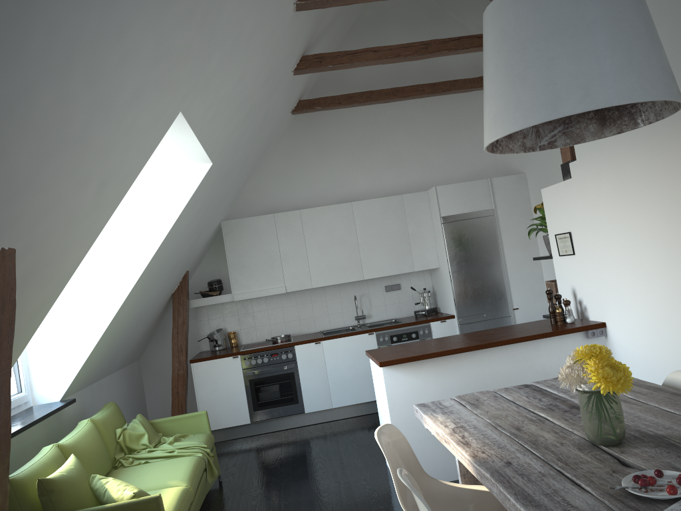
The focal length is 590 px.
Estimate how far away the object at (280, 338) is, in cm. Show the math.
Edge pixels: (265, 340), (291, 336)
Actual size: about 29.4 cm
Size in the image = sqrt((291 - 265)^2 + (340 - 336)^2) = 26 px
Depth = focal length * actual size / size in the image = 590 * 29.4 / 26 = 667.2 cm
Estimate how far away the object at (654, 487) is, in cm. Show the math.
Edge pixels: (636, 484), (675, 486)
Actual size: about 11.7 cm
Size in the image = sqrt((675 - 636)^2 + (486 - 484)^2) = 39 px
Depth = focal length * actual size / size in the image = 590 * 11.7 / 39 = 177.0 cm
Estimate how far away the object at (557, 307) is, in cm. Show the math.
Edge pixels: (551, 289), (557, 323)
Actual size: about 26.9 cm
Size in the image = sqrt((557 - 551)^2 + (323 - 289)^2) = 35 px
Depth = focal length * actual size / size in the image = 590 * 26.9 / 35 = 453.5 cm
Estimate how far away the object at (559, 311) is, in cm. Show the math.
Edge pixels: (557, 295), (561, 324)
Actual size: about 22.2 cm
Size in the image = sqrt((561 - 557)^2 + (324 - 295)^2) = 29 px
Depth = focal length * actual size / size in the image = 590 * 22.2 / 29 = 451.7 cm
